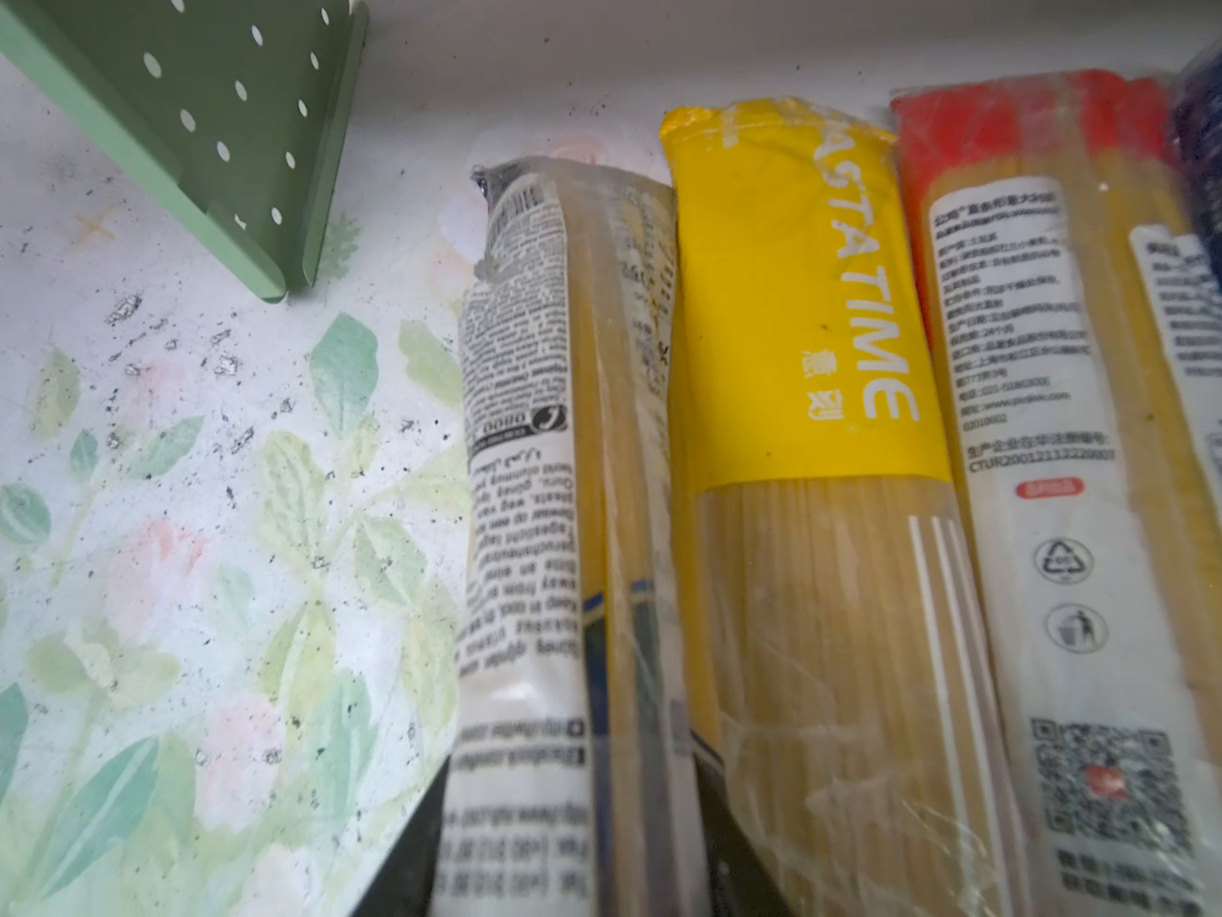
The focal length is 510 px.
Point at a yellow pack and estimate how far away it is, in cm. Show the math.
Position in the image: (809, 374)
Edges: (696, 312), (912, 280)
Span in pixels = sqrt((912 - 696)**2 + (312 - 280)**2) = 218 px
Actual span ~ 6.9 cm
Distance = focal length * actual span / span in pixels = 510 * 6.9 / 218 = 16.1 cm
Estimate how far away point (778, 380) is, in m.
0.150
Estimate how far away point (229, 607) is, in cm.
19.1
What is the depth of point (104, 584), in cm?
20.1
